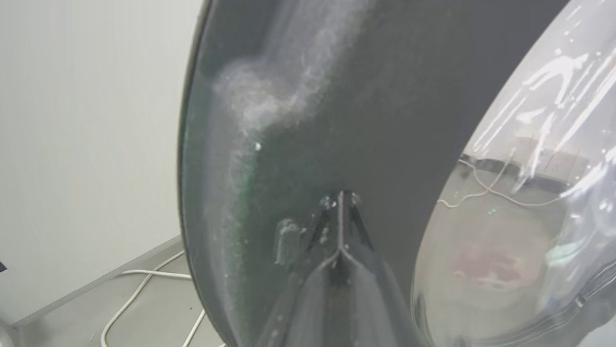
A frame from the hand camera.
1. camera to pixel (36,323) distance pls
0.802 metres.
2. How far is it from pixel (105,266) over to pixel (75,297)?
0.146 metres.
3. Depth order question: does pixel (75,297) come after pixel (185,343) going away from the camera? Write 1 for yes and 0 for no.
1
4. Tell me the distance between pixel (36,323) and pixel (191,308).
0.378 metres.
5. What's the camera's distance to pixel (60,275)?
0.760 metres.
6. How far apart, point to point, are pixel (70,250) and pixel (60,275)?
0.070 metres.
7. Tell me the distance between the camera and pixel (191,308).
0.777 metres.
